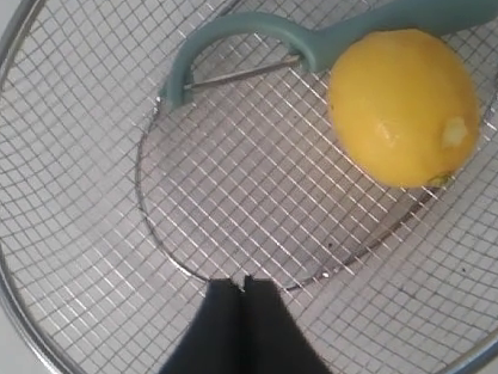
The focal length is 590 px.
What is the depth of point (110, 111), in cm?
26.0
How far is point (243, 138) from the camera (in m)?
0.268
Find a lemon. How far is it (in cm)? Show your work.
Position in the image: (404, 105)
Edge pixels: (404, 30), (404, 187)
Span in the image = 187 - 30 = 157 px
Physical span ≈ 6.3 cm
Distance = focal length * physical span / span in the image = 590 * 6.3 / 157 = 23.7 cm
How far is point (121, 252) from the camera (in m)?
0.258
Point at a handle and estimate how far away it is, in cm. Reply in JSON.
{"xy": [469, 0], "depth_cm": 26.7}
